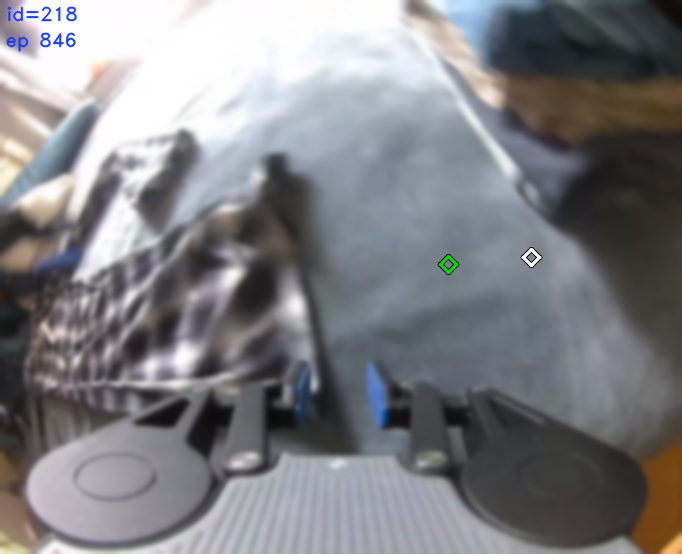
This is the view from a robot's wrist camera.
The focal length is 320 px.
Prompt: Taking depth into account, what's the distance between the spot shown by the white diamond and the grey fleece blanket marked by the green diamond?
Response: 1.9 inches.

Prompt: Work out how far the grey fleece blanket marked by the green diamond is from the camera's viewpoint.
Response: 6.7 inches.

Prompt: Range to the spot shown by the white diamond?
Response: 6.0 inches.

